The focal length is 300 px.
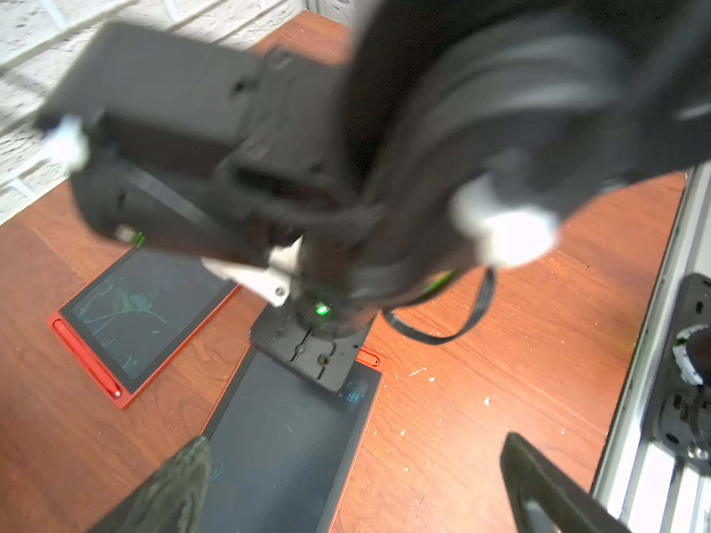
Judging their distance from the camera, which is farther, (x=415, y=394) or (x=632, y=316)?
(x=632, y=316)

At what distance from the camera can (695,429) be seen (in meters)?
0.26

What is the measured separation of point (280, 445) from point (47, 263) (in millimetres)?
350

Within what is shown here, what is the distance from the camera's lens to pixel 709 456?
250 millimetres

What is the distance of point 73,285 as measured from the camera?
34.8 centimetres

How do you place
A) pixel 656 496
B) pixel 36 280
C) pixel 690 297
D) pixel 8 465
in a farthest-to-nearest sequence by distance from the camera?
1. pixel 36 280
2. pixel 690 297
3. pixel 8 465
4. pixel 656 496

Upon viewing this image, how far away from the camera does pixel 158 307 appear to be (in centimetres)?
33.1

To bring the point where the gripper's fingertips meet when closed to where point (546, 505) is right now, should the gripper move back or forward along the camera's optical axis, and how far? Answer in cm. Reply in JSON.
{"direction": "back", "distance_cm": 2.4}

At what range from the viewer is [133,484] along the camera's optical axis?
0.861 ft

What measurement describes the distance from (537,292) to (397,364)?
17.8 cm

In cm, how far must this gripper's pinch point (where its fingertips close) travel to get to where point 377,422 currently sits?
20.6

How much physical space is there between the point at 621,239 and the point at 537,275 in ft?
0.41

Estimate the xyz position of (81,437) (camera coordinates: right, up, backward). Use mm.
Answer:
(-258, -151, -279)

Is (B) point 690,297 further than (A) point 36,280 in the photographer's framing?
No

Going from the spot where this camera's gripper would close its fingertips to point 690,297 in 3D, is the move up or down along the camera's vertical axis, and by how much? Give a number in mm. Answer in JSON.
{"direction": "up", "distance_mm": 22}

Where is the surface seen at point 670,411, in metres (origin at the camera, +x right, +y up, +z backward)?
(0.292, -0.126, -0.269)

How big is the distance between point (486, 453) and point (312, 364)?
19.7 cm

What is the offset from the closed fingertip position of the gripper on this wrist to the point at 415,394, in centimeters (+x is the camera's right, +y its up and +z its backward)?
(5.8, -6.5, -19.6)

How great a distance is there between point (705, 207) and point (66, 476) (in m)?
0.76

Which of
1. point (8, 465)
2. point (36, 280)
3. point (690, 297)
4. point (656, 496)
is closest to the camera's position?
point (656, 496)

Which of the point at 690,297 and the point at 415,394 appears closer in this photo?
the point at 415,394

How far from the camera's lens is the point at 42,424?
0.28 metres

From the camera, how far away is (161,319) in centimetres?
32.4

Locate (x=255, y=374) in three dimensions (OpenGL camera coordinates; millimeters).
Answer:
(-101, -102, -300)

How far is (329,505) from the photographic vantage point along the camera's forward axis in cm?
25.3

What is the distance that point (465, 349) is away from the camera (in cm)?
30.7

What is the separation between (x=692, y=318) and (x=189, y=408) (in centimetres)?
51.6
